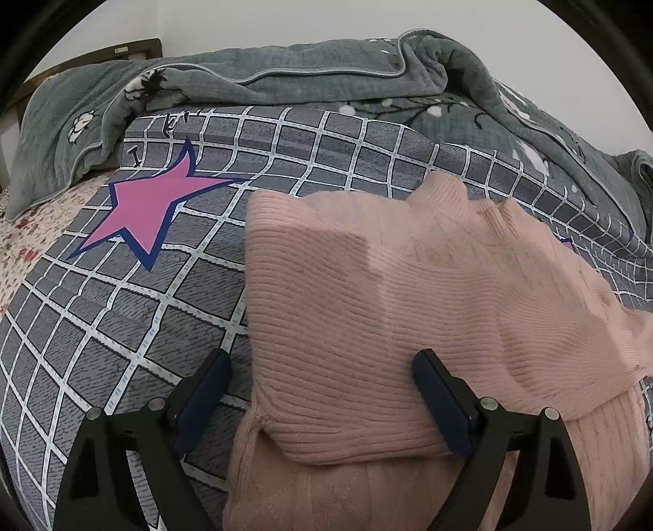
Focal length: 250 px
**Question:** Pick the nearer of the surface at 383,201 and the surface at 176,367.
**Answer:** The surface at 176,367.

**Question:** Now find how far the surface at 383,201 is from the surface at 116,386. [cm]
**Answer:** About 21.7 centimeters.

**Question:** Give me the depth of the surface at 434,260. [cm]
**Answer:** About 15.1 centimeters.

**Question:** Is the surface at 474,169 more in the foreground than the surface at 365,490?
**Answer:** No.

